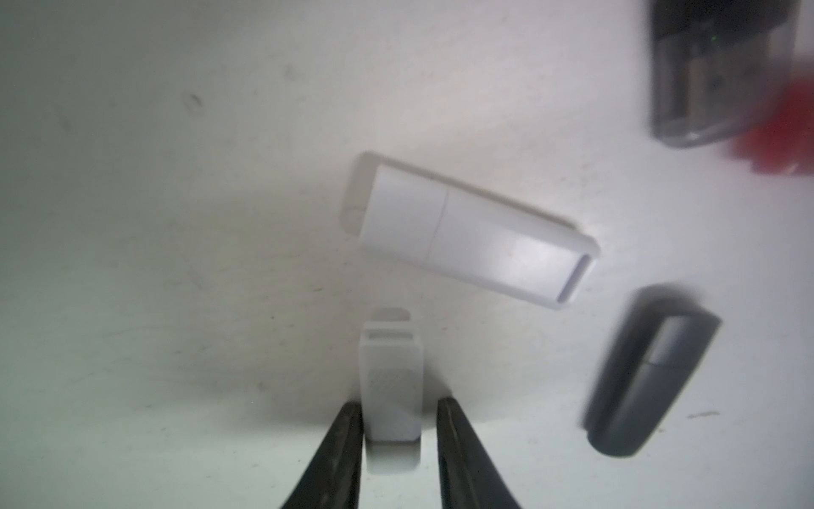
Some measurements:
**Please estimate the real-world length of the black slider drive at pixel (665, 340), taking its longest visible dimension.
1) 0.024 m
2) 0.076 m
3) 0.052 m
4) 0.035 m**
3

